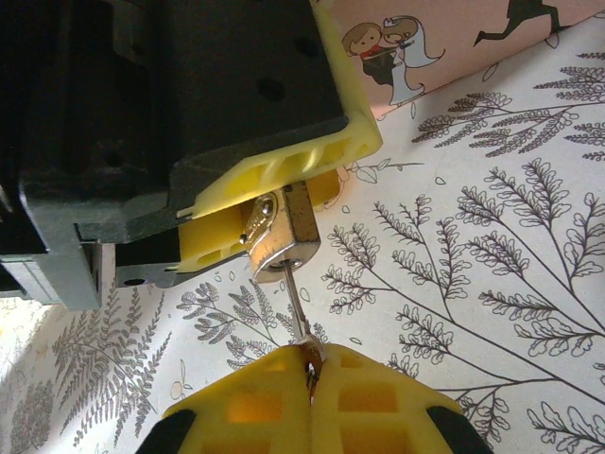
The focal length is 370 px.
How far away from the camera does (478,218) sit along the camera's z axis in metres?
0.112

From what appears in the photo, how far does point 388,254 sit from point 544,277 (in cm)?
4.6

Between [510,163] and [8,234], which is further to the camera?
[510,163]

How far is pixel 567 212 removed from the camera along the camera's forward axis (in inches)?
3.83

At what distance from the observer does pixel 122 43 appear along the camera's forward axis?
0.067 meters

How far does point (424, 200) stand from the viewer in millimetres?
126

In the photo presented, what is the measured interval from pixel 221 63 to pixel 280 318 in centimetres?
10.3

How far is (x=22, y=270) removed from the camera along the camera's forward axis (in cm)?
7.1

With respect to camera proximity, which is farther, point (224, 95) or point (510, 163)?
point (510, 163)

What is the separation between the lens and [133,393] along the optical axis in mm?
190

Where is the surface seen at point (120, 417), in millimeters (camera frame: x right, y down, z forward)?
(-96, 99, 189)

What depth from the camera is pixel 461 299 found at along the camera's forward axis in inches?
4.16

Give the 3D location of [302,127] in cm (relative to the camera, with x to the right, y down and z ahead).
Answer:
(0.0, -1.9, 7.1)

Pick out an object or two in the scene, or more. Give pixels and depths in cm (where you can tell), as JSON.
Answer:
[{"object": "key", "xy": [295, 301]}, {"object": "pink picture box", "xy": [454, 39], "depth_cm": 12.3}, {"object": "padlock", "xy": [285, 235], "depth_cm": 8.7}, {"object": "fern-printed table", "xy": [492, 237], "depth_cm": 10.7}]

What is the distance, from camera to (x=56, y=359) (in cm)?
26.8

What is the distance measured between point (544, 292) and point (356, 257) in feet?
0.195

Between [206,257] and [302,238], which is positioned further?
[206,257]

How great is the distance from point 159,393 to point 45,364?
0.536 ft
